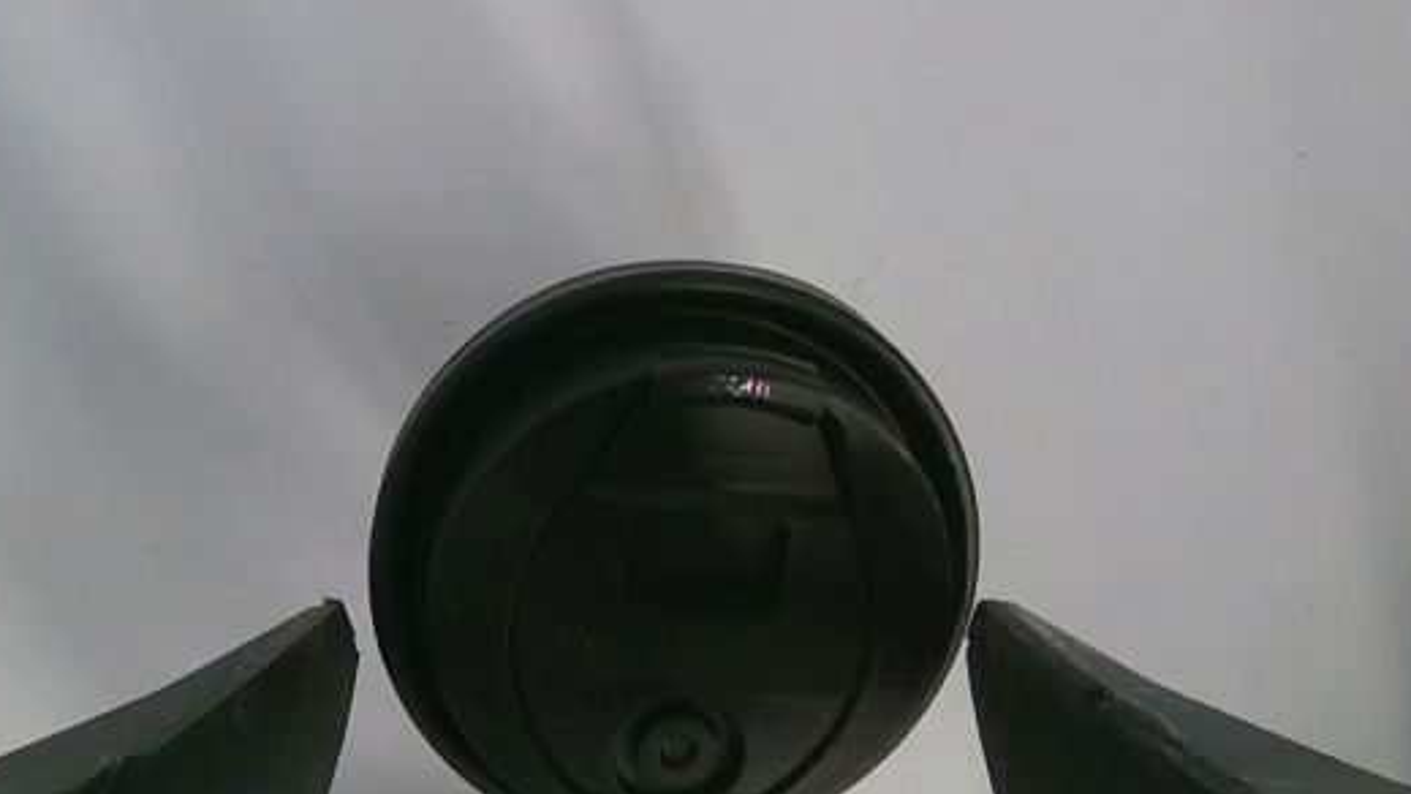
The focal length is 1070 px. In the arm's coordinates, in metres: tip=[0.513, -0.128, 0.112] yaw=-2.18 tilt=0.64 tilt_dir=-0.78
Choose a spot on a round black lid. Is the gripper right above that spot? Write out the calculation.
Round black lid: at (675, 556)
Where the gripper would land: (656, 629)
Offset right in the image ≈ 0.002 m
Offset up in the image ≈ 0.013 m
Image right, in the arm's axes = (cos(yaw), sin(yaw)) = (cos(-2.18), sin(-2.18)) = (-0.572, -0.820)
Image up, in the arm's axes = (-sin(yaw), cos(yaw)) = (0.820, -0.572)
Move = offset right × image right + offset up × image up = 0.002 × (-0.572, -0.820) + 0.013 × (0.820, -0.572) = (0.010, -0.009) m
Goal = tip + move = (0.513, -0.128) + (0.010, -0.009) = (0.523, -0.137) m
Length of the move = √(0.010² + (-0.009)²) = 0.013 m
Lined up (within 0.02 m)? 0.013 < 0.02, so yes
